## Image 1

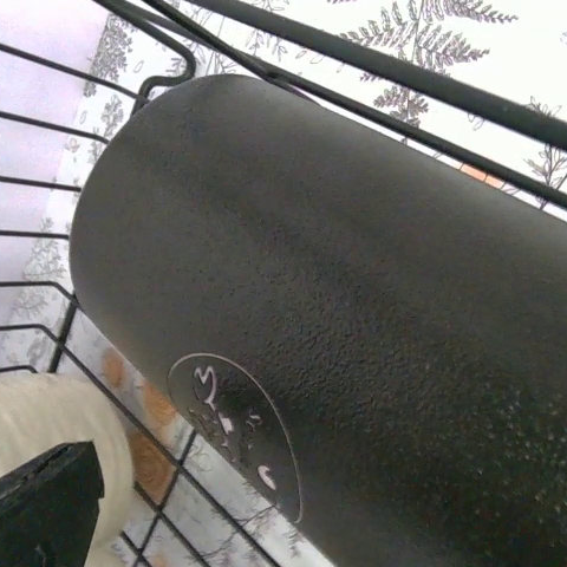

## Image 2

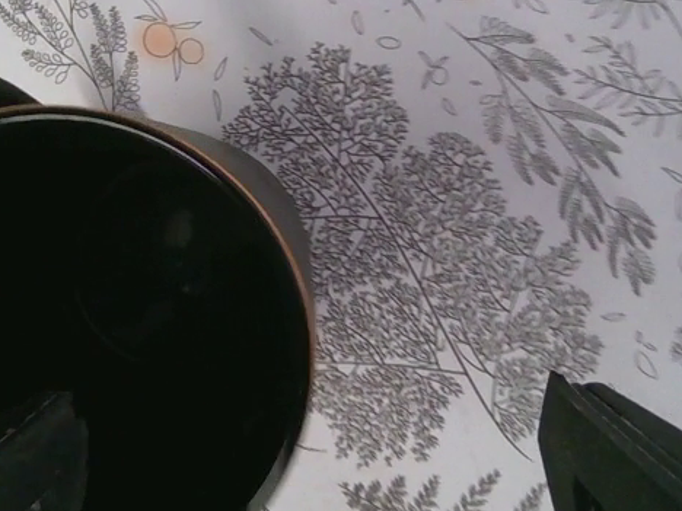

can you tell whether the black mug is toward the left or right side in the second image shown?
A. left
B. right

A.

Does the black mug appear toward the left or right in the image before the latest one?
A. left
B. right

B.

